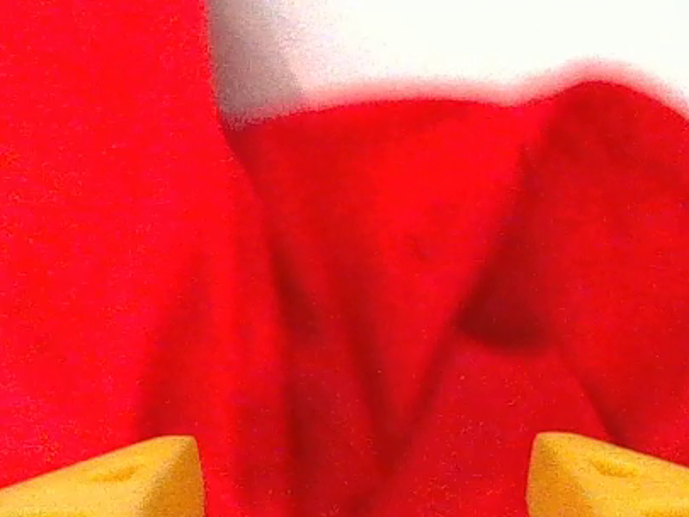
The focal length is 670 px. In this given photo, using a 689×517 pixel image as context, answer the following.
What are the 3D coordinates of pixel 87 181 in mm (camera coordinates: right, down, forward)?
(-66, -20, 172)

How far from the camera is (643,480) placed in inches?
2.99

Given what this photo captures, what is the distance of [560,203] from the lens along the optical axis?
148mm

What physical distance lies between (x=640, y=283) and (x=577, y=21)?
0.060m

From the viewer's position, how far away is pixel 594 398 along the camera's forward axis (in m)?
0.154

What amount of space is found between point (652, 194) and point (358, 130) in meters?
0.067

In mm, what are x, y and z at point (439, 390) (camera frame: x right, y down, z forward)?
(22, 31, 159)

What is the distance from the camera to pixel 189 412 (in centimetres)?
17.0

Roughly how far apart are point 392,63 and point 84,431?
12.3 centimetres

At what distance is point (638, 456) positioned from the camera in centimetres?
8.2

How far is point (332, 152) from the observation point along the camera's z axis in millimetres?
158

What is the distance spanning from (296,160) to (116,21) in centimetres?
5.8

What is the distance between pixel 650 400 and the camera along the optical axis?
0.494 feet

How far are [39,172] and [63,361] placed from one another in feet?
0.164

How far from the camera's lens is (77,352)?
6.98 inches

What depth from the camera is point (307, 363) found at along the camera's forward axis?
6.51 inches

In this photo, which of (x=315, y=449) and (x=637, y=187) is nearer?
(x=637, y=187)

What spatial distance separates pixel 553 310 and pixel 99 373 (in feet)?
0.376

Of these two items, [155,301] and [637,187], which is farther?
[155,301]

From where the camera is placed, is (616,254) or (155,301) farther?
(155,301)

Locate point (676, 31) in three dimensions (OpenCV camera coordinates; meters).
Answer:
(0.072, -0.049, 0.140)
